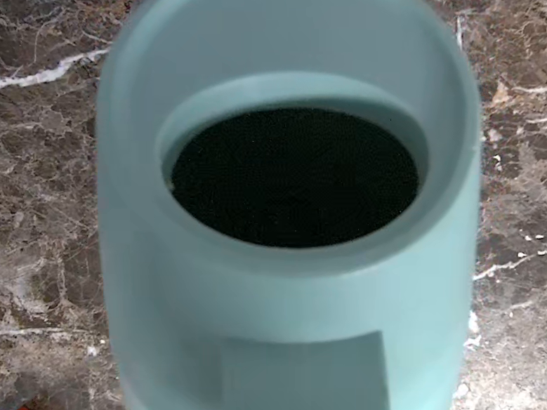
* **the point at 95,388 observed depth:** 37.0 cm.
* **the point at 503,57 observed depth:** 34.5 cm.
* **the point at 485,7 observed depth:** 34.6 cm.
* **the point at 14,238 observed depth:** 37.2 cm.
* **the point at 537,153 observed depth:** 34.4 cm.
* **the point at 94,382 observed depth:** 37.0 cm.
